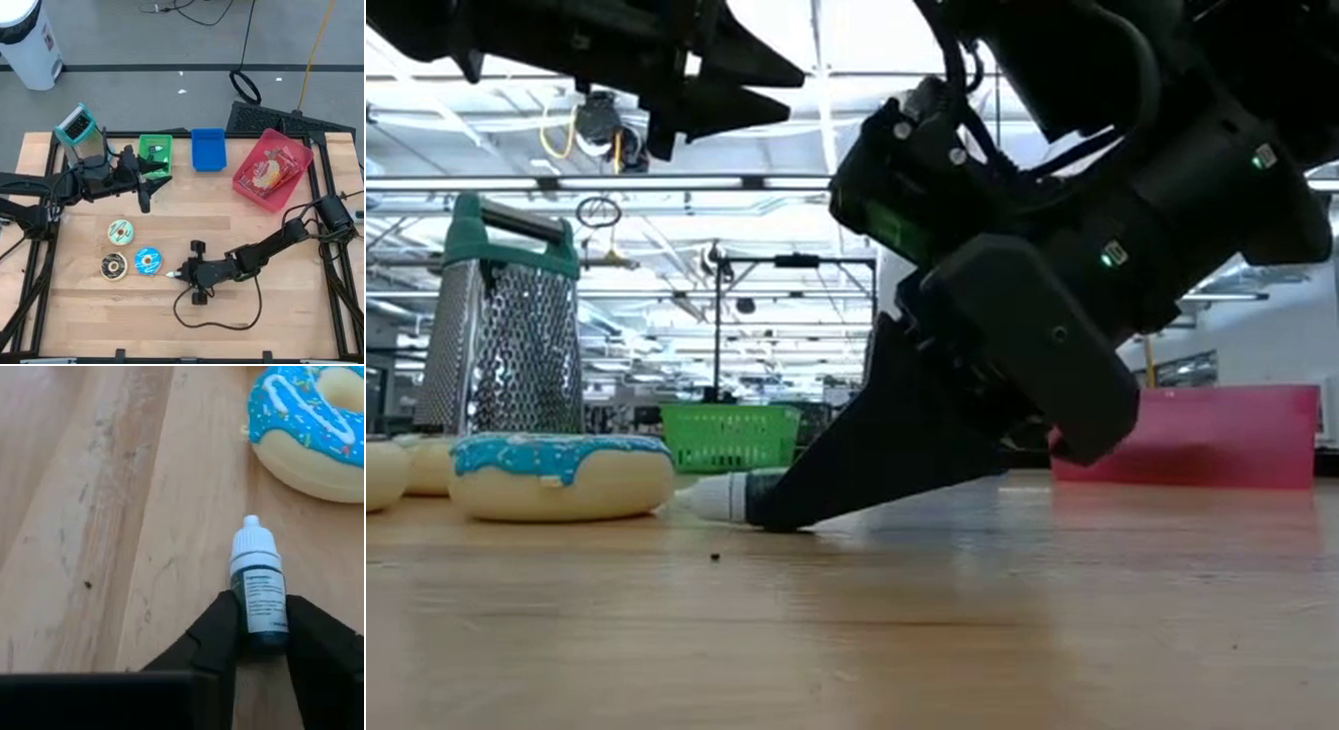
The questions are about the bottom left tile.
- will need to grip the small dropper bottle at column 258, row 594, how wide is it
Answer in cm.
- 1.7 centimetres
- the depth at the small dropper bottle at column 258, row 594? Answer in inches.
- 3.9 inches
